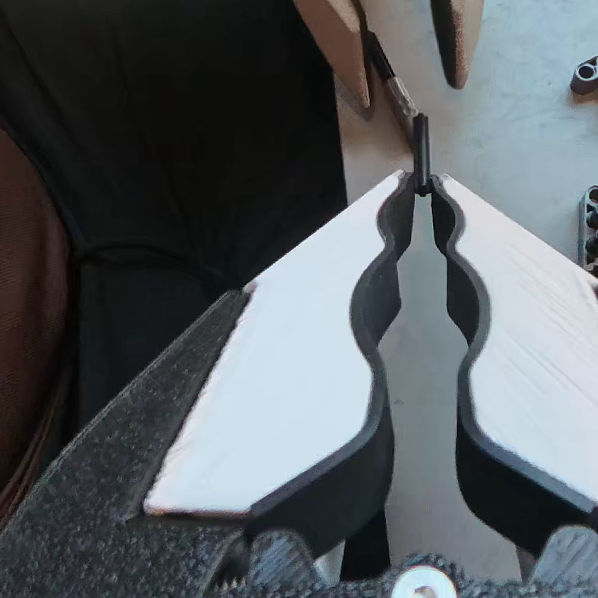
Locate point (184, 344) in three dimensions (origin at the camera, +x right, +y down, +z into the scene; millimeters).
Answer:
(-16, 6, 92)

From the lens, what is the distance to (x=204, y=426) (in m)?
0.079

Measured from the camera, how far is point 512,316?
0.086 m

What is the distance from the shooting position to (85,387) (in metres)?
0.287

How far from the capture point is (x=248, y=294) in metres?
0.100

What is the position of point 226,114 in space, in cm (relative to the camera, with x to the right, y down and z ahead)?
(-3.9, -11.1, 34.1)

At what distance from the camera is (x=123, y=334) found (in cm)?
29.8

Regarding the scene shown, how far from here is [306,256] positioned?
0.106 metres

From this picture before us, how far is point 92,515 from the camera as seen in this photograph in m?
0.072

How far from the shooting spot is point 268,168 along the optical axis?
1.134ft

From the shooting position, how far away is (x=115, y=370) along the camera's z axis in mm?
290

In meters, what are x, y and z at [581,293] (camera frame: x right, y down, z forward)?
(0.047, -0.001, 0.088)
